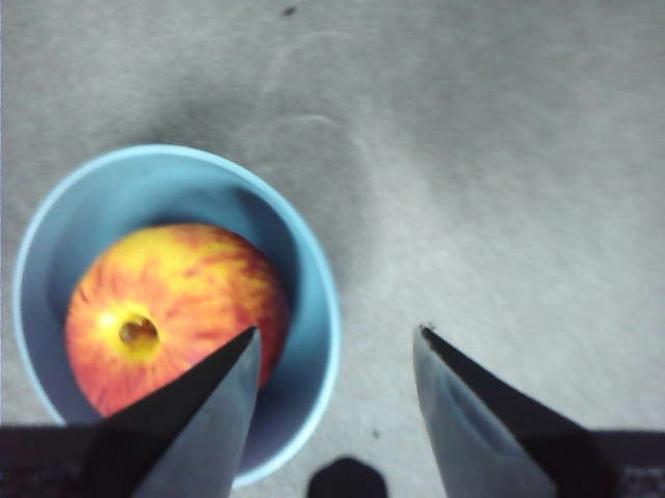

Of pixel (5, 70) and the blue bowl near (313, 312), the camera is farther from pixel (5, 70).
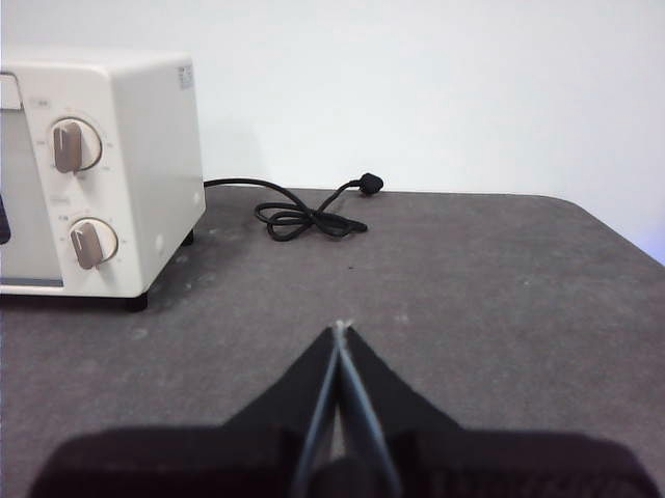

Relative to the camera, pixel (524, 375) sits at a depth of 366 mm.
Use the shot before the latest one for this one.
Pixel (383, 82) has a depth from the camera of 199 mm.
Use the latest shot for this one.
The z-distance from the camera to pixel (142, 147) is 375 mm.
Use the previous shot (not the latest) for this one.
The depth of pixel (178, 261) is 153 mm.
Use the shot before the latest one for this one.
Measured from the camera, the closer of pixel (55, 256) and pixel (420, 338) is pixel (420, 338).
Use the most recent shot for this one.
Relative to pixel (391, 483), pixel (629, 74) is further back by 628 mm.
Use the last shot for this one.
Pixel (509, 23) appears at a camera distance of 670 mm.
